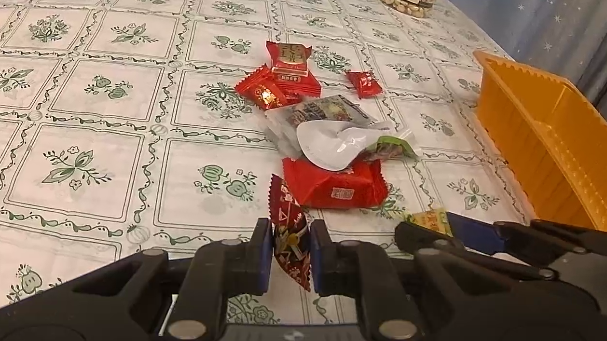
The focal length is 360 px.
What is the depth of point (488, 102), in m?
0.339
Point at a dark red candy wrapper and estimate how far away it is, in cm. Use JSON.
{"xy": [288, 235], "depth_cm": 14.0}
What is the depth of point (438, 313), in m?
0.070
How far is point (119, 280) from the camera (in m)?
0.080
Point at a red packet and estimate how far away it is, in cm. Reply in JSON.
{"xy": [336, 189], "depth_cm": 21.6}
